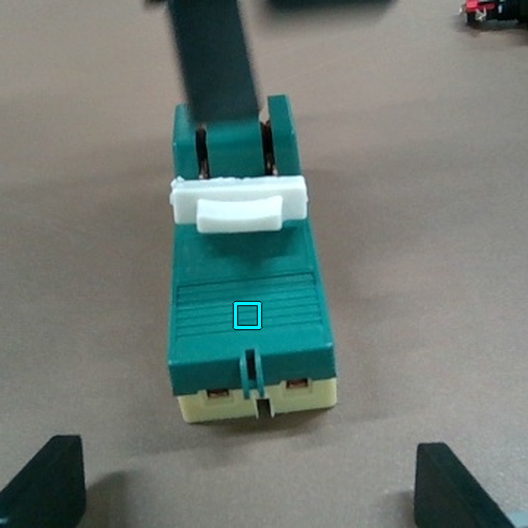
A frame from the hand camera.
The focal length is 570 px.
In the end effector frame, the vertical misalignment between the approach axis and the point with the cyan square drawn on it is 0.047 metres up.
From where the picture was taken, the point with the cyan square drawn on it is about 0.153 metres away.
